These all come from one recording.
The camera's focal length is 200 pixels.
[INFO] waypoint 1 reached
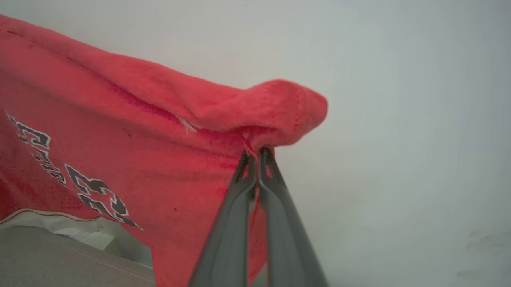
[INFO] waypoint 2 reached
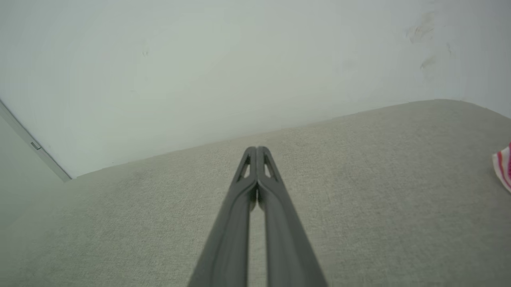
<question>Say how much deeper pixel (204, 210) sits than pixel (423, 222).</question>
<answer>Roughly 9.6 cm farther from the camera.</answer>
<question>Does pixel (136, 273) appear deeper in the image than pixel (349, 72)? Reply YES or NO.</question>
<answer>NO</answer>
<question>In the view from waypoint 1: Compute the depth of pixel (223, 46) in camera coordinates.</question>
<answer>Somewhere near 22.6 cm.</answer>
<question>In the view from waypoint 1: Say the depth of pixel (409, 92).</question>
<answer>I'd estimate 21.4 cm.</answer>
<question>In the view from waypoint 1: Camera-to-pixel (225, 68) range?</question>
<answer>The camera is 23.7 cm from pixel (225, 68).</answer>
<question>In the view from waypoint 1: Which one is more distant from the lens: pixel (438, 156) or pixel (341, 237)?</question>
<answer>Pixel (341, 237) is more distant.</answer>
